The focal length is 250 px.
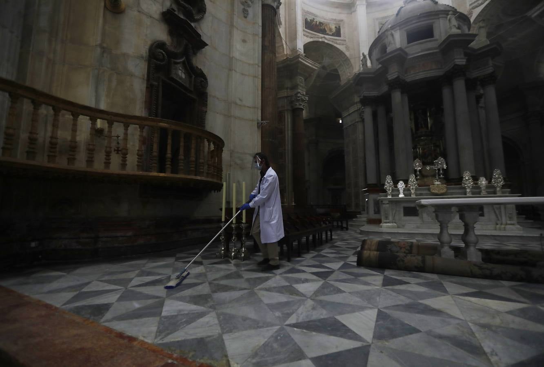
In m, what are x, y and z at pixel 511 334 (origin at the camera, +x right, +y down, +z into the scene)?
(1.65, 1.04, 1.75)

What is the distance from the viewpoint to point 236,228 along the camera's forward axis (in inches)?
203

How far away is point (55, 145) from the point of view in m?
3.68

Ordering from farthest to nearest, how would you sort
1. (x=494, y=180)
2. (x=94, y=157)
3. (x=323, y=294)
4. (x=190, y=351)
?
1. (x=494, y=180)
2. (x=94, y=157)
3. (x=323, y=294)
4. (x=190, y=351)

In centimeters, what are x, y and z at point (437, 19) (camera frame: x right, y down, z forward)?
(802, -795, 1231)

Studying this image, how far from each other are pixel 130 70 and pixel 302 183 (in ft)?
28.2

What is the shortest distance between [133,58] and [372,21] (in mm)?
18272

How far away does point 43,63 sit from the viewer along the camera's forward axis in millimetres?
4496

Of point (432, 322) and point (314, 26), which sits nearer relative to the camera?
point (432, 322)

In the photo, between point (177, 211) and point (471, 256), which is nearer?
point (471, 256)

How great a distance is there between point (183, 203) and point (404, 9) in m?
15.0

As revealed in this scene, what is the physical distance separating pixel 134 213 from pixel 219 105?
4.06 metres

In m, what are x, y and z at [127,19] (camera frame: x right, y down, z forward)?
(-3.10, -3.51, 5.44)

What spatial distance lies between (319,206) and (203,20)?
14.4 m

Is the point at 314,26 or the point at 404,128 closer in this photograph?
the point at 404,128

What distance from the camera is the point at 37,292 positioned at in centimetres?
263

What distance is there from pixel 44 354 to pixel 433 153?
1478cm

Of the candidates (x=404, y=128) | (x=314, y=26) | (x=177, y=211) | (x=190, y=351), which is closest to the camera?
(x=190, y=351)

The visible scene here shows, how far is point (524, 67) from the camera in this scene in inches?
602

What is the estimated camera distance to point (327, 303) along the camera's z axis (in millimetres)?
2377

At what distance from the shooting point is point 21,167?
132 inches

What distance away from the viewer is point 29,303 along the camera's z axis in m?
2.29

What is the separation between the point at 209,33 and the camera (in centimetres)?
760
